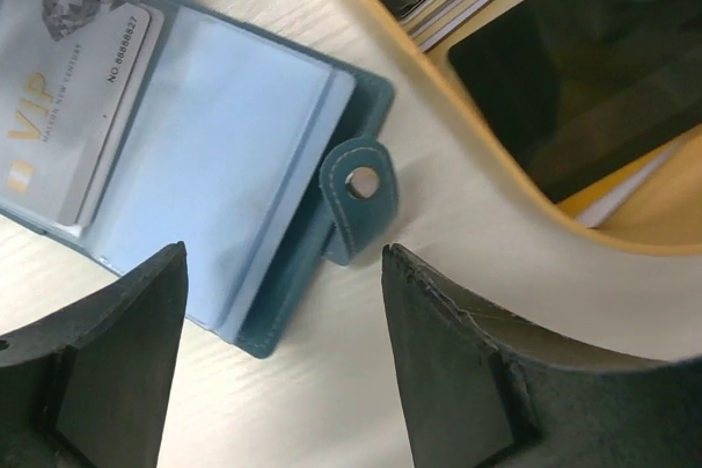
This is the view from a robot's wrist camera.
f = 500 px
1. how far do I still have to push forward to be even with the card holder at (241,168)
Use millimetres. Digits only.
31
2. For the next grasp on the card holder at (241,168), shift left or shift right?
left
